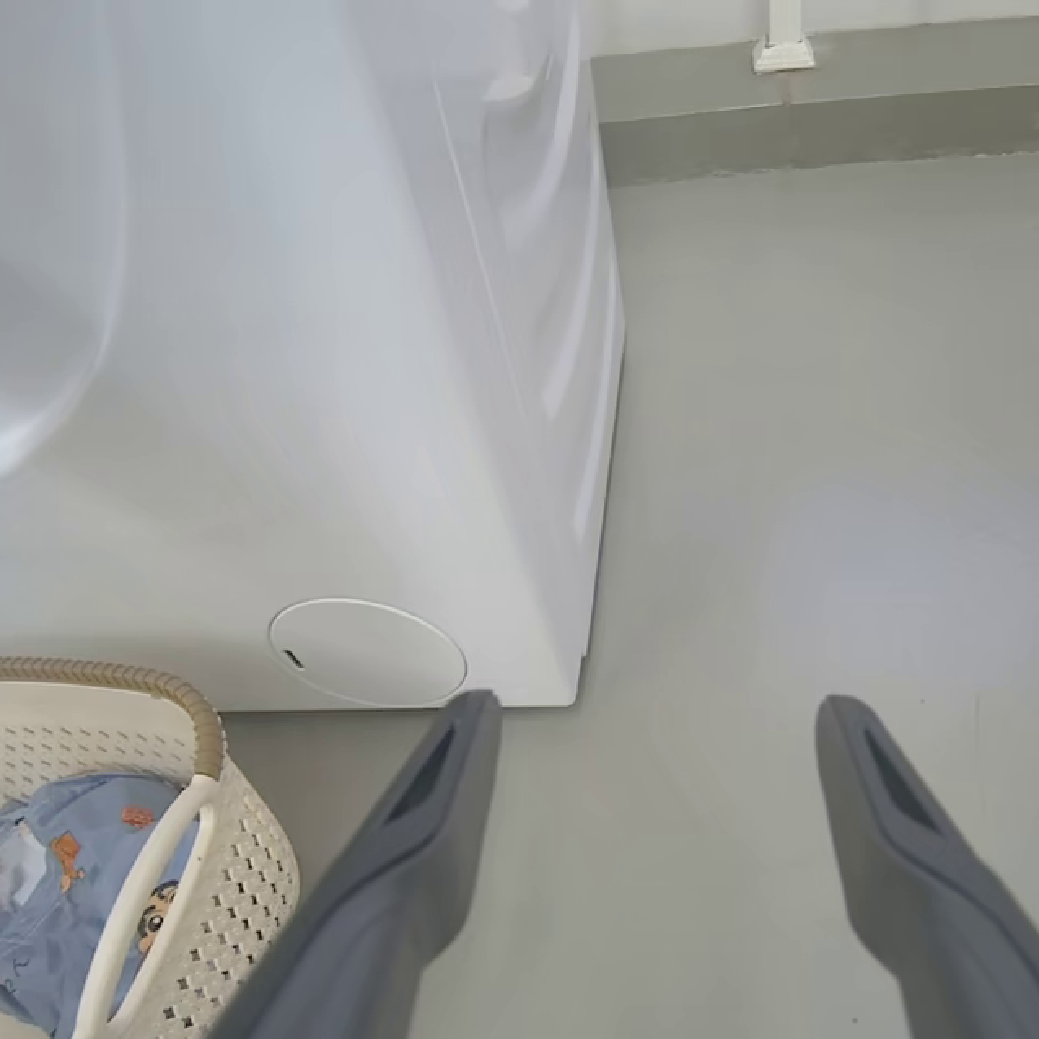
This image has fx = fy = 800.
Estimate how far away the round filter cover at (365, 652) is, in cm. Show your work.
Real size ≈ 10.7 cm
Edges: (269, 629), (464, 677)
Size in the image = √((464 − 269)² + (677 − 629)²) = 201 px
Depth = focal length × real size / size in the image = 800 × 10.7 / 201 = 42.6 cm
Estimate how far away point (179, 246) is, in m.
0.253
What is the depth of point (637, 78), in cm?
91.7
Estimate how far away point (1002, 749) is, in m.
0.435
